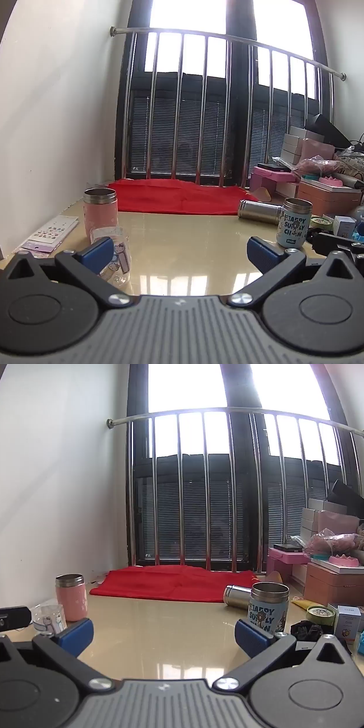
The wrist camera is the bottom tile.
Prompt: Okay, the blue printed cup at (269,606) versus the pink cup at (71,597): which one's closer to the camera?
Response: The blue printed cup

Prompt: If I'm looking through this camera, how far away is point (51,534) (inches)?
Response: About 26.6 inches

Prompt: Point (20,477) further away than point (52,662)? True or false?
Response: True

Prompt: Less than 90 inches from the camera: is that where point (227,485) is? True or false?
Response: True

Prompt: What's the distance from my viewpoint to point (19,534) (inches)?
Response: About 20.5 inches

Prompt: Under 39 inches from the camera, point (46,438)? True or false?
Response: True

